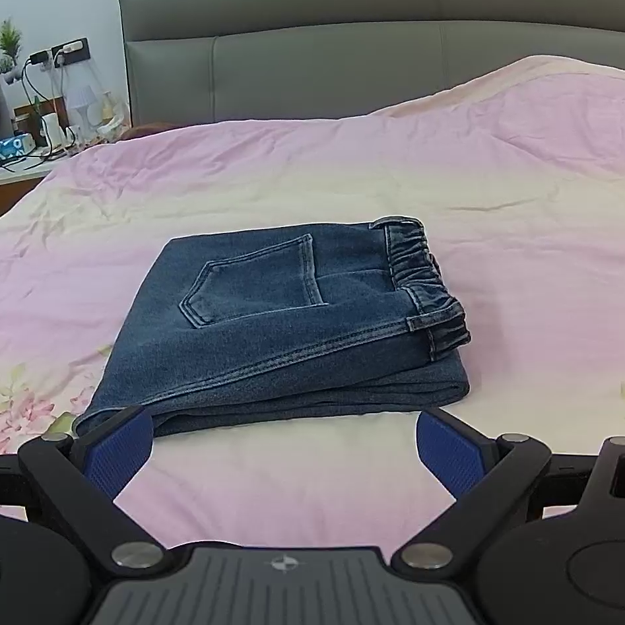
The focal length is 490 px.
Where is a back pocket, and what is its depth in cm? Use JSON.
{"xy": [272, 278], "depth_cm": 46.5}
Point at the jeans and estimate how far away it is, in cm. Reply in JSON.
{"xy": [308, 320], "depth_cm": 37.5}
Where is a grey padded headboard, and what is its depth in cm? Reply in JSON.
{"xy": [338, 31], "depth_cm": 114.1}
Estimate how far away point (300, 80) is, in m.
1.177
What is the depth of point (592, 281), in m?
0.460
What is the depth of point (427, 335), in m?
0.360
